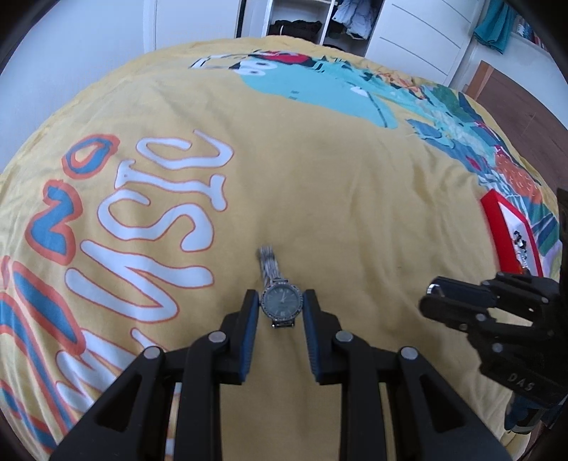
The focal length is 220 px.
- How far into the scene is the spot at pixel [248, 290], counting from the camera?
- approx. 11.6 centimetres
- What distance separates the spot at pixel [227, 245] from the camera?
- approx. 15.5 centimetres
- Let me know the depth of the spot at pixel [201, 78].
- approx. 30.6 centimetres
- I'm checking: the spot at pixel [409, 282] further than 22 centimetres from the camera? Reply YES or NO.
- NO
